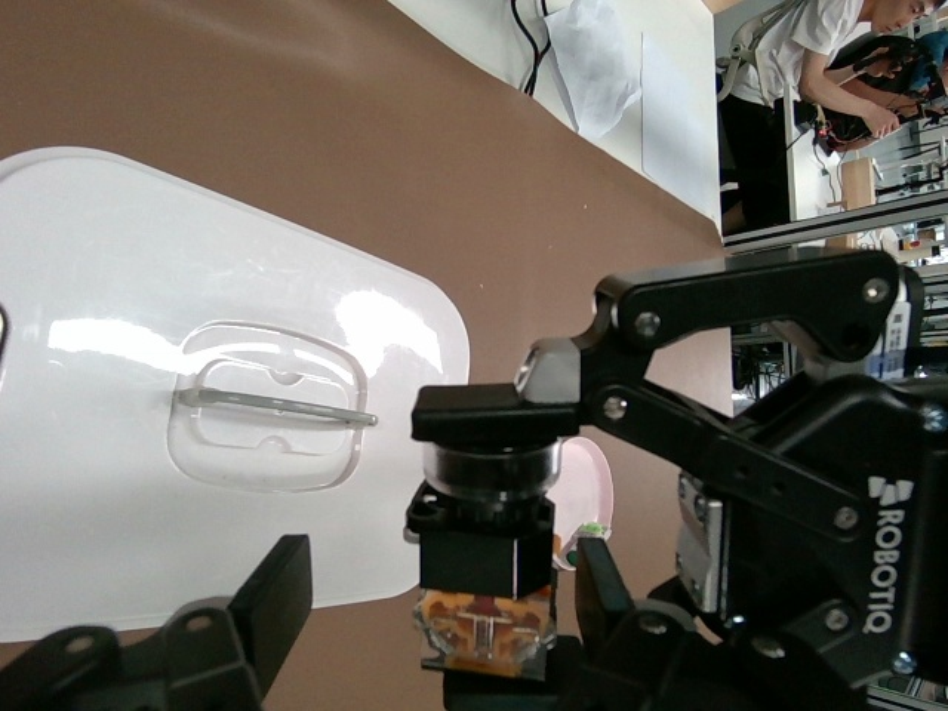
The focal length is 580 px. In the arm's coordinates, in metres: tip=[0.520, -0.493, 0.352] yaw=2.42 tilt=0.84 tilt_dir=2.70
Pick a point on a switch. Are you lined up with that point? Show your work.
Switch: pixel (482, 569)
Where the gripper would land, going straight down: (442, 579)
Offset right in the image ≈ -0.019 m (as if seen from straight overhead; perspective puts the point's pixel right of the landing spot)
Offset up in the image ≈ 0.011 m
Image right, in the arm's axes = (cos(yaw), sin(yaw)) = (cos(2.42), sin(2.42)) = (-0.751, 0.661)
Image up, in the arm's axes = (-sin(yaw), cos(yaw)) = (-0.661, -0.751)
Move = offset right * image right + offset up * image up = -0.019 * (-0.751, 0.661) + 0.011 * (-0.661, -0.751) = (0.007, -0.021) m
New position = tip + move = (0.520, -0.493) + (0.007, -0.021) = (0.527, -0.514) m
Length of the move = sqrt(0.007^2 + (-0.021)^2) = 0.022 m
Lined up (within 0.02 m)? 0.022 >= 0.02, so no
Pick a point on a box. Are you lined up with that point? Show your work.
Box: pixel (178, 341)
Where the gripper would land, going straight down: (442, 579)
Offset right in the image ≈ -0.008 m
Offset up in the image ≈ 0.092 m
Image right, in the arm's axes = (cos(yaw), sin(yaw)) = (cos(2.42), sin(2.42)) = (-0.751, 0.661)
Image up, in the arm's axes = (-sin(yaw), cos(yaw)) = (-0.661, -0.751)
Move = offset right * image right + offset up * image up = -0.008 * (-0.751, 0.661) + 0.092 * (-0.661, -0.751) = (-0.055, -0.074) m
New position = tip + move = (0.520, -0.493) + (-0.055, -0.074) = (0.465, -0.567) m
Length of the move = sqrt((-0.055)^2 + (-0.074)^2) = 0.092 m
Lined up (within 0.02 m)? 0.092 >= 0.02, so no
